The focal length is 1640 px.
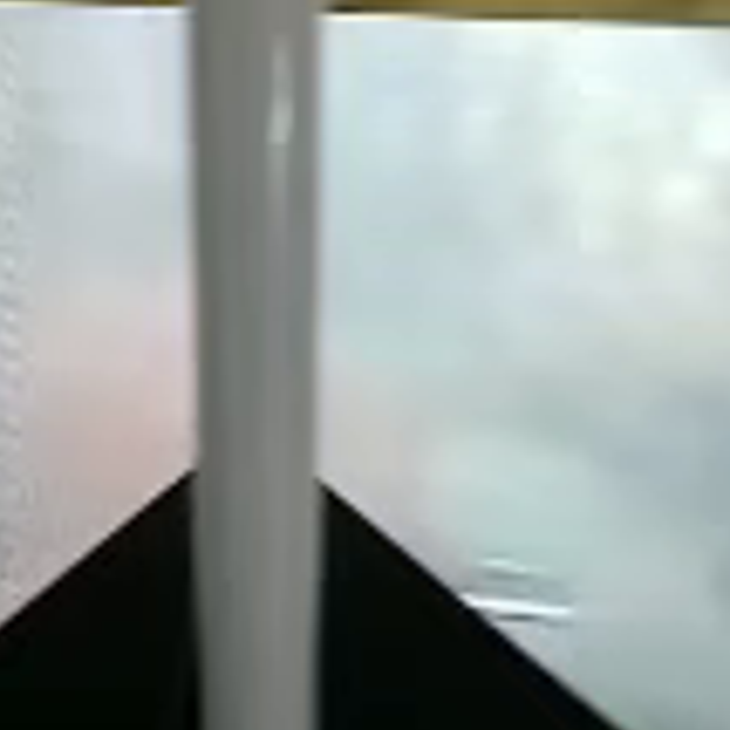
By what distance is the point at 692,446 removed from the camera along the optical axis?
0.852ft

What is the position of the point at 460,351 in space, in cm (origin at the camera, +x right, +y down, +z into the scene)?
(1.5, -0.2, 26.4)

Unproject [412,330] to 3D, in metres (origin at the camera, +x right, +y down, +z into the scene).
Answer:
(0.008, -0.006, 0.265)

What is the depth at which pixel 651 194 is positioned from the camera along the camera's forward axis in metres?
0.25

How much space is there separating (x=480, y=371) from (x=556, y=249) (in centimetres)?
2.3

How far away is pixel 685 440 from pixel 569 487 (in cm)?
2.0

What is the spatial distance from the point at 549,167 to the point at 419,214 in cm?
2.1

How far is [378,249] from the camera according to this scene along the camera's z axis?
0.26 meters

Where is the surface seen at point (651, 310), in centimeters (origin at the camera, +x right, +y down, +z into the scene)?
(4.4, -0.8, 25.6)

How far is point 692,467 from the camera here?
0.854ft

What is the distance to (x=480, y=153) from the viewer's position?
0.26m

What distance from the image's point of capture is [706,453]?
0.851 ft

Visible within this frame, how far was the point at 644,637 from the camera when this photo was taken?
0.881ft

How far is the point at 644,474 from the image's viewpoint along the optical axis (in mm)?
262

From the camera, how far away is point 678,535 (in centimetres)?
26.3
